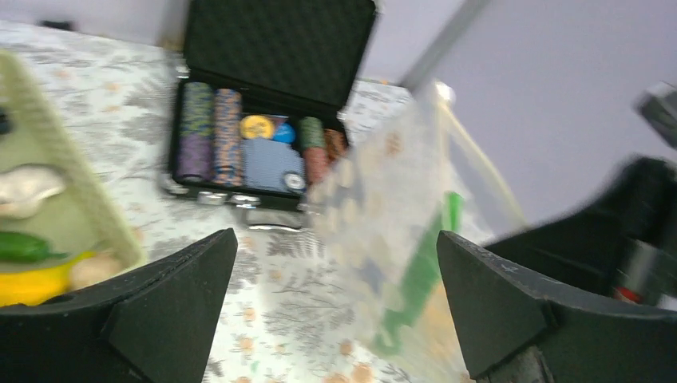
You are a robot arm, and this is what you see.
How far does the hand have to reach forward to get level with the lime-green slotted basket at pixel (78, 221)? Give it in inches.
5.4

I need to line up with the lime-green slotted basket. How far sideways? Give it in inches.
11.3 left

